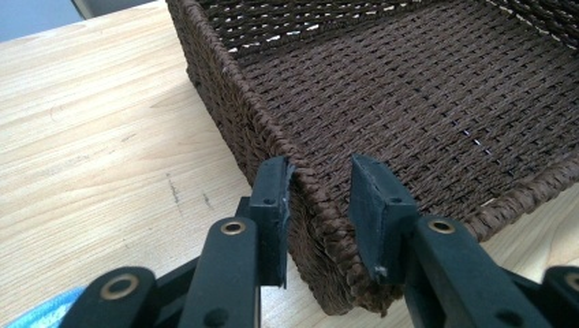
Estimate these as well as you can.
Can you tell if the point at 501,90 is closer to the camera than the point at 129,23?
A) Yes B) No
A
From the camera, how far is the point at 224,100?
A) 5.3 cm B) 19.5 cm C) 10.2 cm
B
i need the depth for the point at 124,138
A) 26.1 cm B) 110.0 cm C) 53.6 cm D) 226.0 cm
A
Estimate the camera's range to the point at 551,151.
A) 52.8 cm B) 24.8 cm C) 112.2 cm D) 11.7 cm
B
